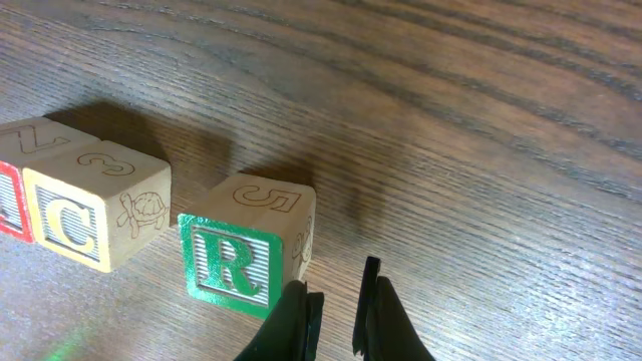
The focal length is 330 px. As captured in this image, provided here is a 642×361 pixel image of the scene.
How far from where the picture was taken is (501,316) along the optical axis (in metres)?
0.106

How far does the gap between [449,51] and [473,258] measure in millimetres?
62

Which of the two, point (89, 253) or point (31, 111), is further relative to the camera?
point (31, 111)

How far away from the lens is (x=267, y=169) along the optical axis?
0.108m

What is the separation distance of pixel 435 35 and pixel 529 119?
0.105 feet

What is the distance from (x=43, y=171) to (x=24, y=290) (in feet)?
0.438

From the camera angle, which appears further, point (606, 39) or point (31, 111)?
point (31, 111)

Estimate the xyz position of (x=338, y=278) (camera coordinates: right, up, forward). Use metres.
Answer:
(0.007, -0.036, 0.118)

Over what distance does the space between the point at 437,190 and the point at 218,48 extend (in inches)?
3.05

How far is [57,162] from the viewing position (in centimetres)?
10.1

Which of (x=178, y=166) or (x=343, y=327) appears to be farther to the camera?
(x=178, y=166)

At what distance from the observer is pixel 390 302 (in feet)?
0.237

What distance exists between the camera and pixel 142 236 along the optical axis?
0.114 metres

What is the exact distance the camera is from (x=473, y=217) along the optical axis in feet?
0.315

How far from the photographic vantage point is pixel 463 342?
0.114m

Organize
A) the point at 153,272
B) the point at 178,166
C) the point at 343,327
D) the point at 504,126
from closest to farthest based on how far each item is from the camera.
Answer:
the point at 343,327 → the point at 504,126 → the point at 178,166 → the point at 153,272

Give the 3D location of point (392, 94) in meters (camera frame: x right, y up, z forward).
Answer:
(0.020, 0.023, 0.089)

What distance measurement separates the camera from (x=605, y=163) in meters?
0.082

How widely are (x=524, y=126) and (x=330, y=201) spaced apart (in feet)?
0.191

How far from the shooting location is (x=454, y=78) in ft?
0.273

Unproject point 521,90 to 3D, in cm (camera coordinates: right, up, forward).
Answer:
(5.1, 2.2, 8.0)

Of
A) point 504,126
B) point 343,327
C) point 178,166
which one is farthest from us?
point 178,166
